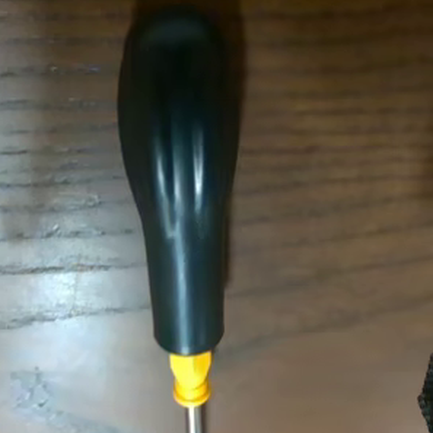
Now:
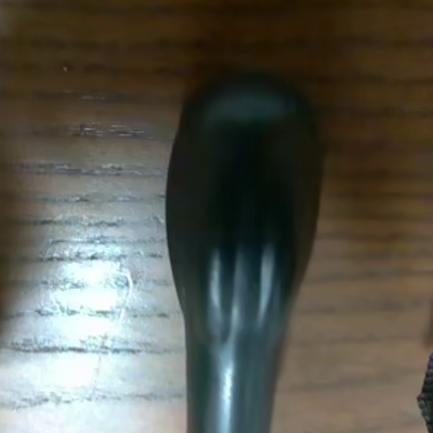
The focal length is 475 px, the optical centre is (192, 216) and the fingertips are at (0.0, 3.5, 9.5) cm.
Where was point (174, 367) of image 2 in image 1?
[140, 279]
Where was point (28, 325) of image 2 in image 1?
[12, 249]
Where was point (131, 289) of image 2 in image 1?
[99, 209]
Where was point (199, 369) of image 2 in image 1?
[155, 261]
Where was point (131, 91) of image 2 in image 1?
[86, 34]
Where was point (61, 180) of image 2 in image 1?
[34, 114]
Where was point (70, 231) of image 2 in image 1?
[44, 159]
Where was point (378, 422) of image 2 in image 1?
[320, 321]
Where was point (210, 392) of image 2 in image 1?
[167, 283]
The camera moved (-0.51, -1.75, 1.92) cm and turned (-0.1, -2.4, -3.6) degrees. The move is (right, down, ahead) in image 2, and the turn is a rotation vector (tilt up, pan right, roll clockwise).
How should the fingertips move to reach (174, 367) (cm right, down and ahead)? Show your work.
Same point in image 1: (140, 279)
Lens distortion: small
Corrected for the turn = (140, 279) rotated by (0.1, 2.4, 3.6) degrees = (156, 275)
Disparity in y = 275 - 367 = -92 px
Pixels from centre = 275 - 216 = 59 px
Depth = (focal length · move down - pixels from centre · move ahead) / disparity = (475 · (-1.75) - 59 · 1.92) / (-92) = (-831.25 - 113.28) / (-92) = -944.53 / (-92) = 10.3 cm
Right of the camera = (x - centre x) · depth / focal length = (174 - 192) · 10.3 / 475 = -0.4 cm
Down from the camera = (y - centre y) · depth / focal length = (367 - 216) · 10.3 / 475 = 3.3 cm
From the fingertips = (right, down, depth) - fingertips = (-0.4, 3.3, 10.3) - (0.0, 3.5, 9.5) = (-0.4, -0.2, 0.8) cm
Would the fingertips close on that exact spot? maybe
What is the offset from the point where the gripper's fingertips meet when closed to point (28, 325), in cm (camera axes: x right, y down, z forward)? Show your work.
Same point in image 1: (12, 249)
Lens distortion: small
Corrected for the turn = (12, 249) rotated by (0.1, 2.4, 3.6) degrees = (33, 237)
Disparity in y = 237 - 325 = -88 px
Pixels from centre = 237 - 216 = 21 px
Depth = (focal length · move down - pixels from centre · move ahead) / disparity = (475 · (-1.75) - 21 · 1.92) / (-88) = (-831.25 - 40.32) / (-88) = -871.57 / (-88) = 9.9 cm
Right of the camera = (x - centre x) · depth / focal length = (28 - 192) · 9.9 / 475 = -3.4 cm
Down from the camera = (y - centre y) · depth / focal length = (325 - 216) · 9.9 / 475 = 2.3 cm
From the fingertips = (right, down, depth) - fingertips = (-3.4, 2.3, 9.9) - (0.0, 3.5, 9.5) = (-3.4, -1.2, 0.4) cm
Would the fingertips close on that exact spot? maybe
